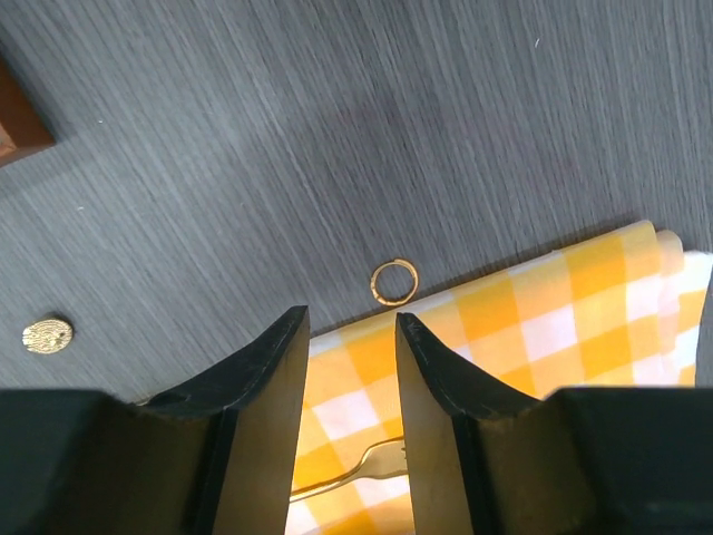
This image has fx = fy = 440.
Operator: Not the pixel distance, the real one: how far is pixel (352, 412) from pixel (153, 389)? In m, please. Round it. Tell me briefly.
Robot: Pixel (153, 389) lies at a distance from pixel (352, 412) of about 0.09 m.
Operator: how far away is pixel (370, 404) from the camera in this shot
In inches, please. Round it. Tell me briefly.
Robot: Seen from the camera, pixel (370, 404) lies at a depth of 8 in.
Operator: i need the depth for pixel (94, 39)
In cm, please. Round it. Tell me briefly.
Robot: Relative to the camera, pixel (94, 39) sits at a depth of 14 cm.
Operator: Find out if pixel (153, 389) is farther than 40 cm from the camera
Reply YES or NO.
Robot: NO
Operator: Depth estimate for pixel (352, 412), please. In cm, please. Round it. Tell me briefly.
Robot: In this image, the depth of pixel (352, 412) is roughly 21 cm.
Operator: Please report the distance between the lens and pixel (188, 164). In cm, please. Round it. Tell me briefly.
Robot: From the lens, pixel (188, 164) is about 16 cm away.
